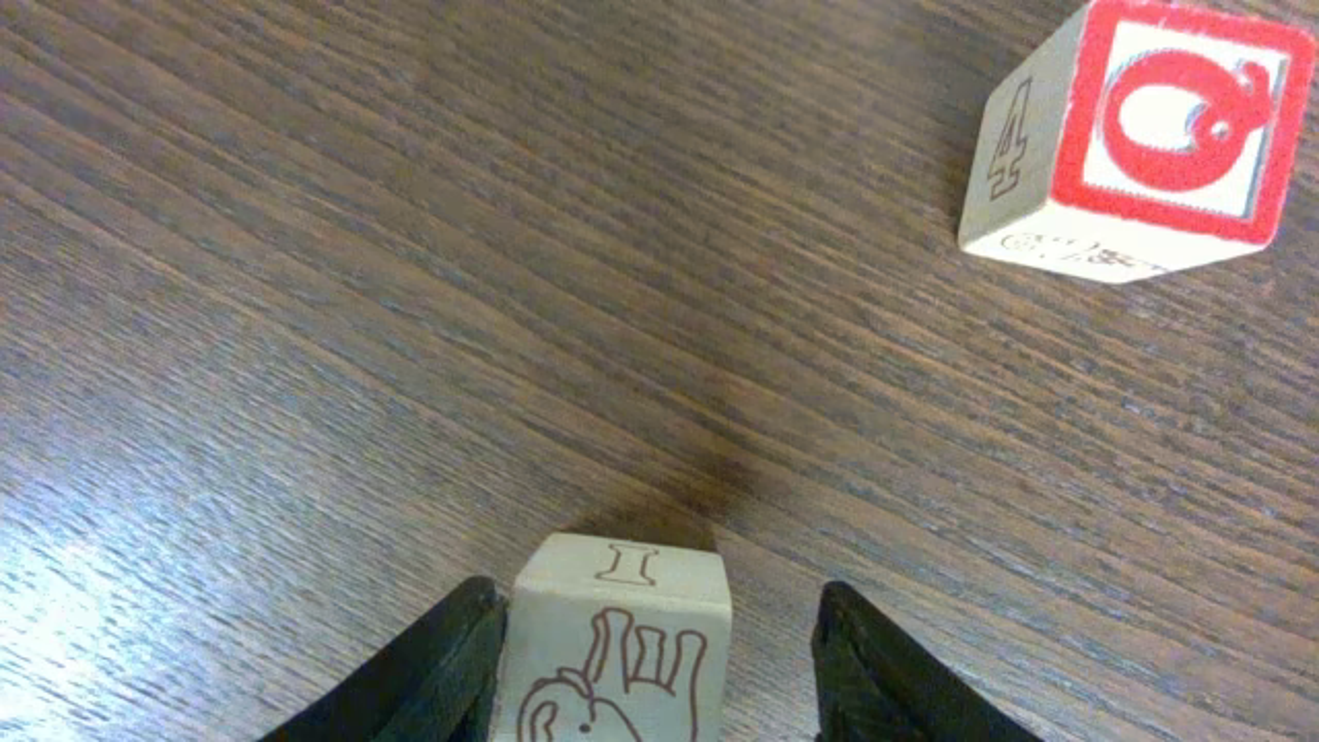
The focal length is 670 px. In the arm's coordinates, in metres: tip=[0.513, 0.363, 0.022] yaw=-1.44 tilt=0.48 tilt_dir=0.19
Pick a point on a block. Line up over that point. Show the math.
Block: at (621, 611)
Spot straight below the gripper: (652, 614)
Error right in the picture ≈ -0.004 m
Error up in the picture ≈ 0.003 m
Picture right, in the arm's axes = (cos(yaw), sin(yaw)) = (cos(-1.44), sin(-1.44)) = (0.130, -0.991)
Picture up, in the arm's axes = (-sin(yaw), cos(yaw)) = (0.991, 0.130)
Move = error right · picture right + error up · picture up = -0.004 · (0.130, -0.991) + 0.003 · (0.991, 0.130) = (0.002, 0.004) m
Target = tip + move = (0.513, 0.363) + (0.002, 0.004) = (0.515, 0.367) m
Length of the move = √(0.002² + 0.004²) = 0.004 m
Lined up before the move (within 0.02 m)? 0.004 < 0.02, so yes
